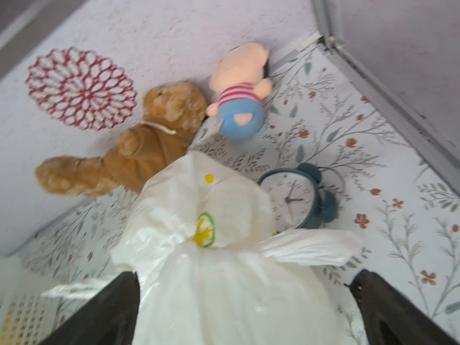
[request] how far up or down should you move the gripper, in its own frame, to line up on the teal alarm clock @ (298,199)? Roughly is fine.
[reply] 0.09 m down
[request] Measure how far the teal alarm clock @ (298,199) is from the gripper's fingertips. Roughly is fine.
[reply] around 0.20 m
